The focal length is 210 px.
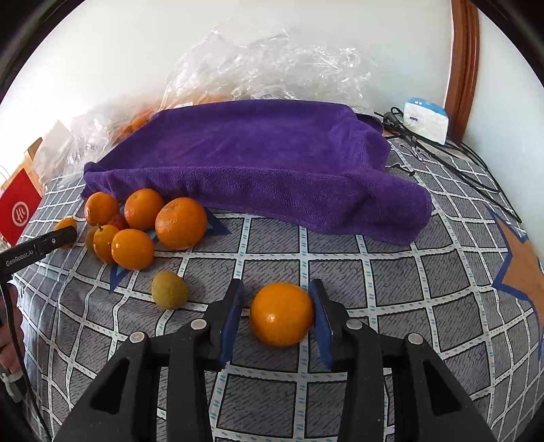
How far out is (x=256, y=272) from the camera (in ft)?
0.439

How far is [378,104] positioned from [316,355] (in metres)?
0.512

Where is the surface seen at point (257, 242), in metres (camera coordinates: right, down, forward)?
(-0.014, 0.008, 0.150)

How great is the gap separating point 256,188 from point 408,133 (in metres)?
0.304

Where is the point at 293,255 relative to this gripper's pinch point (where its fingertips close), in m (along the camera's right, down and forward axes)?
(0.011, -0.021, 0.011)

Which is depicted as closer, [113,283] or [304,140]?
[113,283]

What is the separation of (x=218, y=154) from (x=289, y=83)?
22.0 centimetres

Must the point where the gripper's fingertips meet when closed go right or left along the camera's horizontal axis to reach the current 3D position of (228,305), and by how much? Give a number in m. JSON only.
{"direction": "left", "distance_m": 0.023}

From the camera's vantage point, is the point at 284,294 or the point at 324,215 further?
the point at 324,215

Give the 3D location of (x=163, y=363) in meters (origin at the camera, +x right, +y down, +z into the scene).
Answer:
(-0.044, 0.052, 0.062)

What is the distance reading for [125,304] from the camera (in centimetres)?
11.6

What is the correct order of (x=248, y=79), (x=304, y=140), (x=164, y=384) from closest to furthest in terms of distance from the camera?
(x=164, y=384)
(x=304, y=140)
(x=248, y=79)

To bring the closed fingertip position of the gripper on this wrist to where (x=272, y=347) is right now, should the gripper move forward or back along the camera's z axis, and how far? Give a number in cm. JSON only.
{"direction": "back", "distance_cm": 2.7}

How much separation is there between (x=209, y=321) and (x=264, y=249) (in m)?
0.073

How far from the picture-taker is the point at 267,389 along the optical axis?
0.086 meters

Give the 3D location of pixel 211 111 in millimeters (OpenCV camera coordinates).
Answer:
(-108, -200, 294)

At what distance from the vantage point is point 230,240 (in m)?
0.153

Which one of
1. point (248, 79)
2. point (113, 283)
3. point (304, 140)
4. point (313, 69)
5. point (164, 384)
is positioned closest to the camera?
point (164, 384)

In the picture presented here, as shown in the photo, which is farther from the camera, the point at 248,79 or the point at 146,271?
the point at 248,79

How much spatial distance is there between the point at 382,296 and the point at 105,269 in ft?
0.711

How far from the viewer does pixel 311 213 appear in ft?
0.482

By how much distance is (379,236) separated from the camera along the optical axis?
0.465ft

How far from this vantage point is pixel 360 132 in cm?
18.6

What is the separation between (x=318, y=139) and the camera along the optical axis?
0.797 ft

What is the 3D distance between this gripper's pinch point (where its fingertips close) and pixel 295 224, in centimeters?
5.2

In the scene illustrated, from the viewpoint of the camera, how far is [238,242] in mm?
152

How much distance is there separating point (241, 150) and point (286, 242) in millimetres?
141
